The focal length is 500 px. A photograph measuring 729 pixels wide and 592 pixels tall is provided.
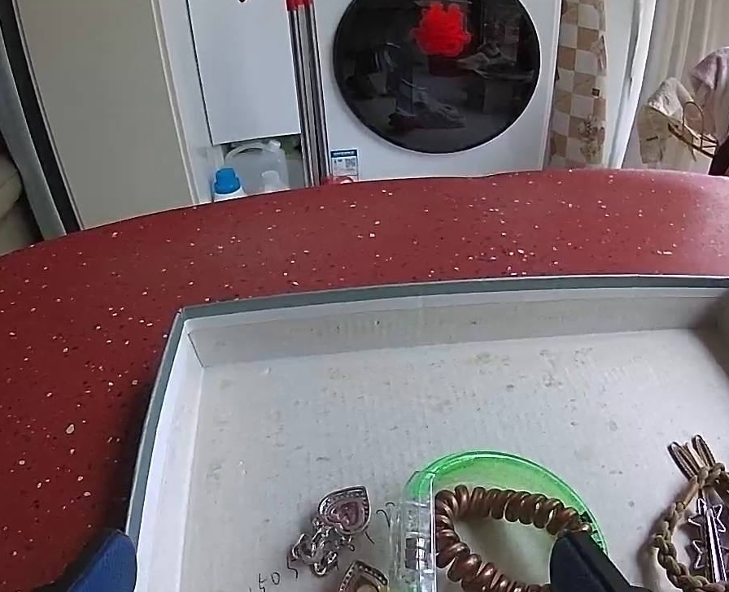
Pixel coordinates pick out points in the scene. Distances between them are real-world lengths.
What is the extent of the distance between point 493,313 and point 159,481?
15.5cm

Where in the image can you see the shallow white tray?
(190,354)

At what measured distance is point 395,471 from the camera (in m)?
0.175

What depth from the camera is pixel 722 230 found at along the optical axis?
0.333 metres

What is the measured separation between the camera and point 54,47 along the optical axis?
68.8cm

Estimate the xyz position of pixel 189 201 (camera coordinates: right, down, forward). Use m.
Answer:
(-0.340, -0.197, 0.943)

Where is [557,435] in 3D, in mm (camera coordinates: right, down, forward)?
(78, 53, 185)

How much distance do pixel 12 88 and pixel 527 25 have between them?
109.8 cm

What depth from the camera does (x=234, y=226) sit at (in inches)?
12.97

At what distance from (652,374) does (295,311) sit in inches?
6.64

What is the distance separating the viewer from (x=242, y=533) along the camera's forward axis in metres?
0.156

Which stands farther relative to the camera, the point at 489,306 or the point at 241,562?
the point at 489,306

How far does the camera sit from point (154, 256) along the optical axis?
0.306m

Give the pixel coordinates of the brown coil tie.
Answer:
[491,549]

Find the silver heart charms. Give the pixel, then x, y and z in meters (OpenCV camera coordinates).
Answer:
(333, 524), at (-0.010, 0.074, 0.150)

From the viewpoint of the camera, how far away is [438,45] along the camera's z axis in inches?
41.40

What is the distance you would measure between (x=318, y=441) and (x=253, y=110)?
1.116m

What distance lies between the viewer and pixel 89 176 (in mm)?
860

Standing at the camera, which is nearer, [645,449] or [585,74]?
[645,449]
